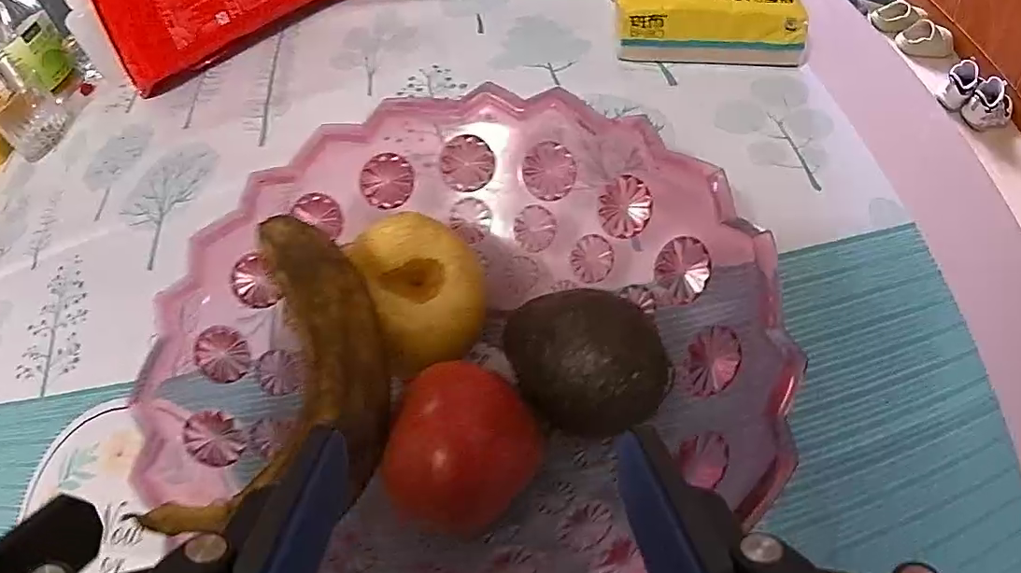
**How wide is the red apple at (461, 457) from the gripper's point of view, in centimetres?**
5.4 centimetres

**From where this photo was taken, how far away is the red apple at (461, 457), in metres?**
0.188 metres

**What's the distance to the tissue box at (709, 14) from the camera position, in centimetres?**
32.1 centimetres

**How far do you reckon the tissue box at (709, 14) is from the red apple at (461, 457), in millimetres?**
312 millimetres

